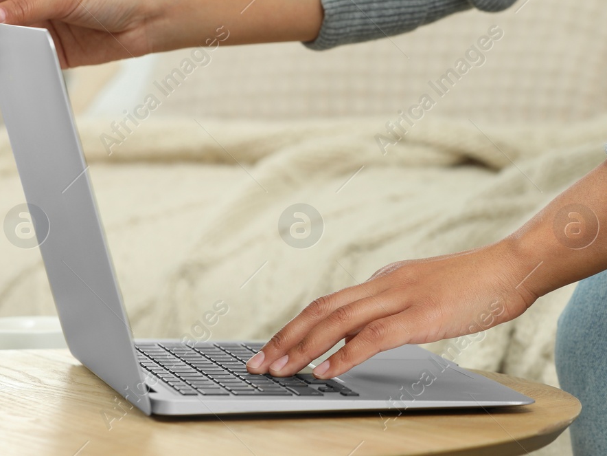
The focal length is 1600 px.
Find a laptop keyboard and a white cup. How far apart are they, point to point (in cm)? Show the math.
Laptop keyboard: pixel (226, 373), depth ≈ 84.1 cm
White cup: pixel (18, 333), depth ≈ 106.4 cm
Difference in the image plane ≈ 16.8 cm
Depth difference = 106.4 - 84.1 = 22.3 cm
Total distance = √(difference in the image plane² + depth difference²) = √(16.8² + 22.3²) = 27.9 cm
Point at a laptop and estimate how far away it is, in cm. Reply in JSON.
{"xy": [105, 309], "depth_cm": 79.7}
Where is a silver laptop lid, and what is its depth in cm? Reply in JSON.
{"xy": [64, 204], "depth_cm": 80.3}
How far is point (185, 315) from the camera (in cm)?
129.0
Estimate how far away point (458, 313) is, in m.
0.81
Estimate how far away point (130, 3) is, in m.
0.99
